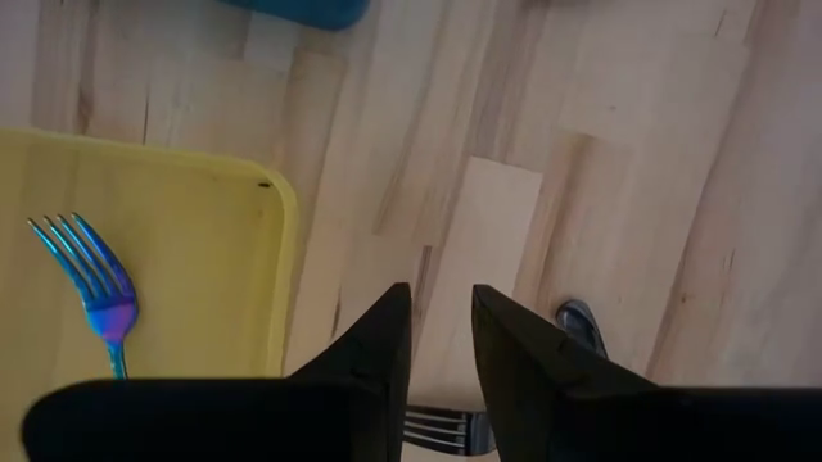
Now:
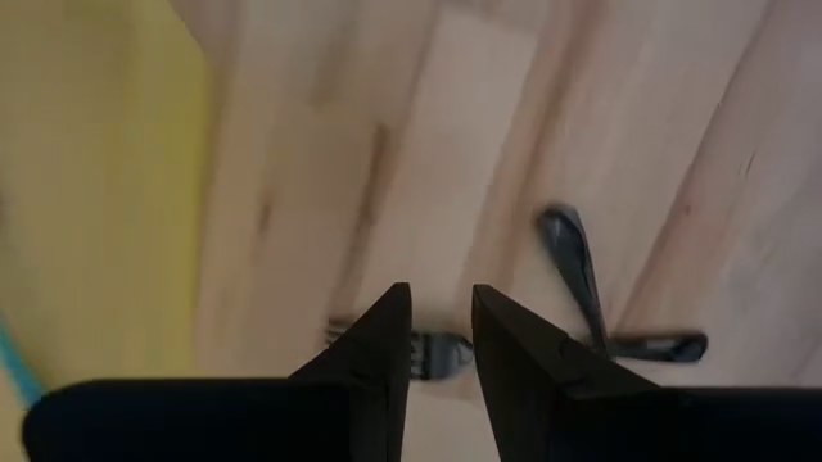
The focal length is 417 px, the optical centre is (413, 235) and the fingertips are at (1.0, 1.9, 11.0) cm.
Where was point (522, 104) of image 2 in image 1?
[534, 224]
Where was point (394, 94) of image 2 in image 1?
[436, 222]
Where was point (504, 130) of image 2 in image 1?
[521, 245]
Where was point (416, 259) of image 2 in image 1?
[455, 346]
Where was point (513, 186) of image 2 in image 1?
[531, 288]
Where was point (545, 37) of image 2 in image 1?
[548, 174]
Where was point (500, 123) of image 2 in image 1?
[517, 240]
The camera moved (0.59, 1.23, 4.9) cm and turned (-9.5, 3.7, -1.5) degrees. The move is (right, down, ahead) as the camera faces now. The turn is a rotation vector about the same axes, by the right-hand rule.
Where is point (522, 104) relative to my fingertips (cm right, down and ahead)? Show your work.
Match in image 1: (534, 224)
Lens distortion: small
Corrected for the turn = (534, 224) rotated by (9.5, -3.7, 1.5) degrees = (508, 157)
Parallax in y = 157 - 104 = 53 px
Pixels from centre = 157 - 235 = -78 px
Depth = (focal length * move down - pixels from centre * move ahead) / parallax = (417 * 1.23 - (-78) * 4.9) / 53 = (512.91 - (-382.2)) / 53 = 895.11 / 53 = 16.9 cm
Right of the camera = (x - centre x) * depth / focal length = (522 - 413) * 16.9 / 417 = 4.4 cm
Down from the camera = (y - centre y) * depth / focal length = (104 - 235) * 16.9 / 417 = -5.3 cm
Offset = (right, down, depth) - fingertips = (4.4, -5.3, 16.9) - (1.0, 1.9, 11.0) = (3.4, -7.2, 5.9) cm
If I closed now, would that point be between the fingertips? no
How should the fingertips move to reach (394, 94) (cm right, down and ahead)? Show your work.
Match in image 1: (436, 222)
Lens distortion: small
Corrected for the turn = (436, 222) rotated by (9.5, -3.7, 1.5) degrees = (410, 152)
Parallax in y = 152 - 94 = 58 px
Pixels from centre = 152 - 235 = -83 px
Depth = (focal length * move down - pixels from centre * move ahead) / parallax = (417 * 1.23 - (-83) * 4.9) / 58 = (512.91 - (-406.7)) / 58 = 919.61 / 58 = 15.9 cm
Right of the camera = (x - centre x) * depth / focal length = (394 - 413) * 15.9 / 417 = -0.7 cm
Down from the camera = (y - centre y) * depth / focal length = (94 - 235) * 15.9 / 417 = -5.4 cm
Offset = (right, down, depth) - fingertips = (-0.7, -5.4, 15.9) - (1.0, 1.9, 11.0) = (-1.7, -7.3, 4.9) cm
If I closed now, would that point be between the fingertips? no
